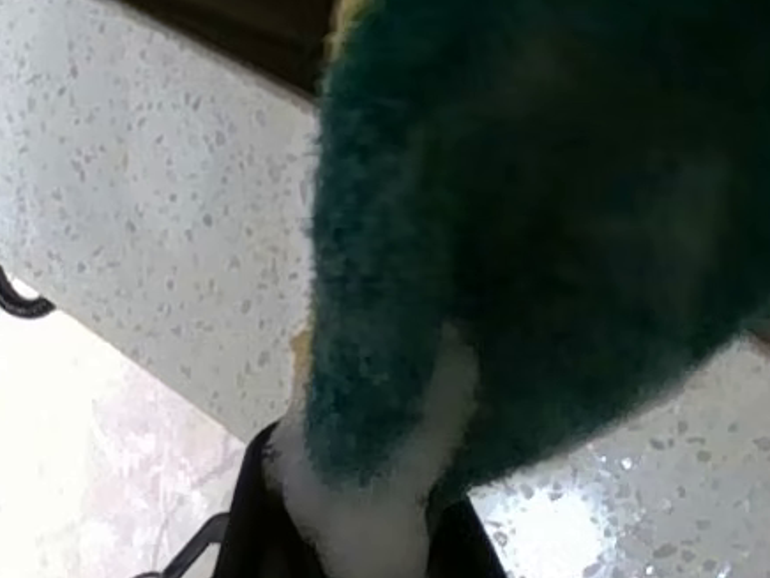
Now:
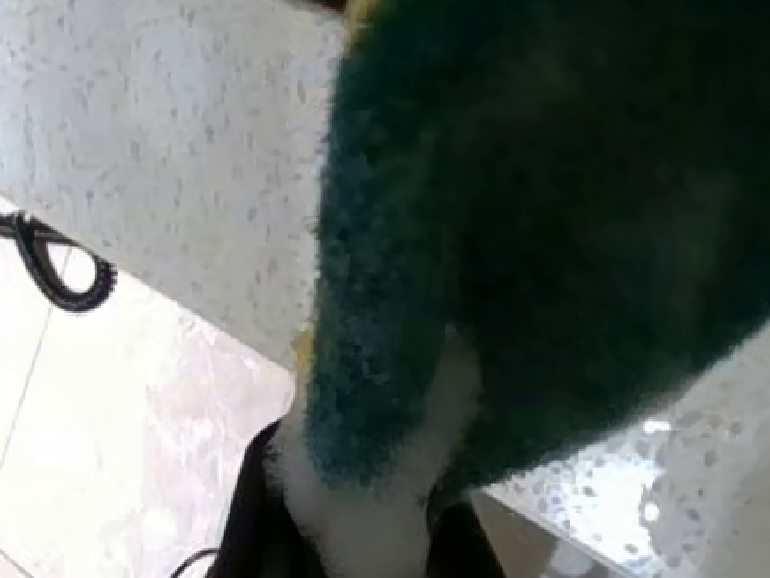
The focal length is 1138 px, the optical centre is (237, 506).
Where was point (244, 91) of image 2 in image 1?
[245, 185]
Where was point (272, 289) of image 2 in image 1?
[261, 380]
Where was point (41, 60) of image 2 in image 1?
[37, 127]
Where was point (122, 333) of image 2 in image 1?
[71, 343]
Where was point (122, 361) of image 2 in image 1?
[69, 370]
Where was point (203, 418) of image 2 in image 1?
[148, 433]
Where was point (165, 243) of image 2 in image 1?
[155, 323]
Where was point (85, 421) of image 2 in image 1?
[28, 428]
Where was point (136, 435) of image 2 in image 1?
[79, 446]
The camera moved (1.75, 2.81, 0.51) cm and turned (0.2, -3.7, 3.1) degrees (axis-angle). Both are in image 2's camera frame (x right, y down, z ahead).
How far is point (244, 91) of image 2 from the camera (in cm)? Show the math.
Match in image 1: (245, 185)
Lens distortion: small
With the camera's turn undone = (245, 185) rotated by (-0.2, 3.7, -3.1) degrees = (301, 187)
Shift in y = 187 - 91 = 96 px
Pixels from centre = 187 - 506 = -319 px
Depth = (focal length * move down - pixels from centre * move ahead) / shift = (1138 * 2.81 - (-319) * 0.51) / 96 = (3197.78 - (-162.69)) / 96 = 3360.47 / 96 = 35.0 cm
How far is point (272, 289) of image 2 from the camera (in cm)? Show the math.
Match in image 1: (261, 380)
Lens distortion: small
With the camera's turn undone = (261, 380) rotated by (-0.2, 3.7, -3.1) degrees = (328, 381)
Shift in y = 381 - 289 = 92 px
Pixels from centre = 381 - 506 = -125 px
Depth = (focal length * move down - pixels from centre * move ahead) / shift = (1138 * 2.81 - (-125) * 0.51) / 92 = (3197.78 - (-63.75)) / 92 = 3261.53 / 92 = 35.5 cm
